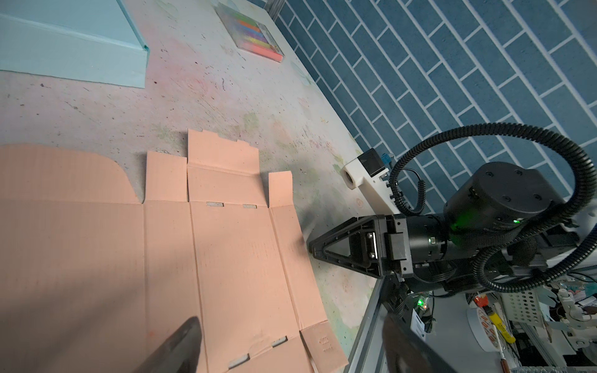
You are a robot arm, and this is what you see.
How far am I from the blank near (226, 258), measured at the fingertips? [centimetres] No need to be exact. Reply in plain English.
Around 14 centimeters to the blank near (226, 258).
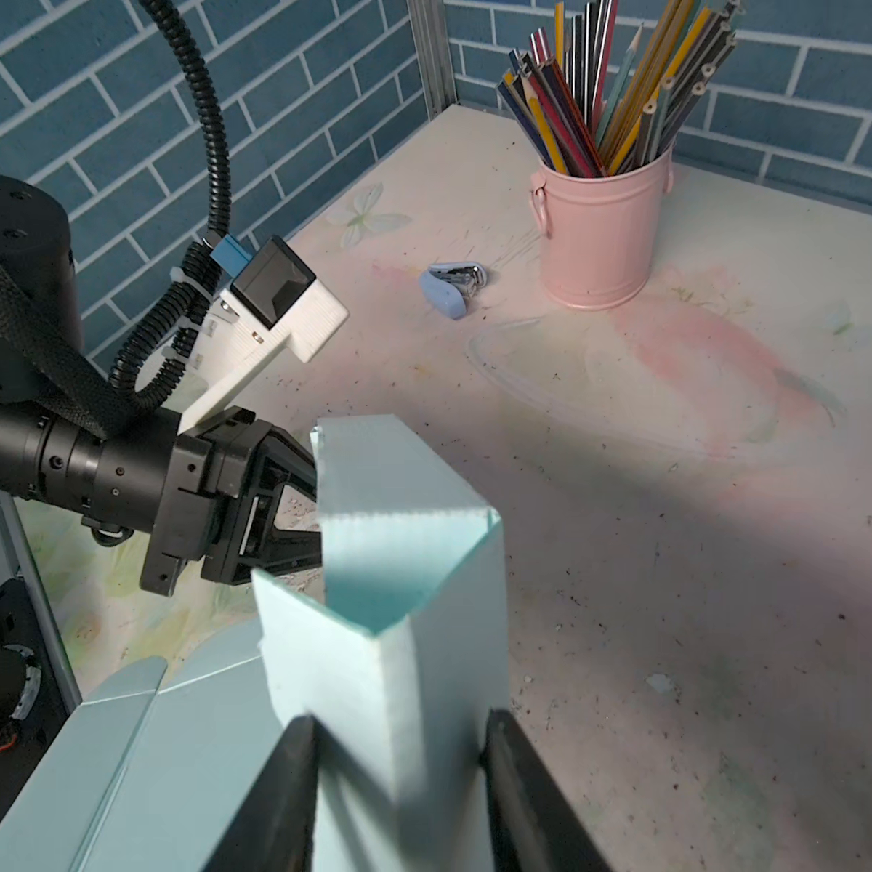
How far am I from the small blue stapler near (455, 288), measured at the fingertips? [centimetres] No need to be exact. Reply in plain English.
Around 42 centimeters to the small blue stapler near (455, 288).
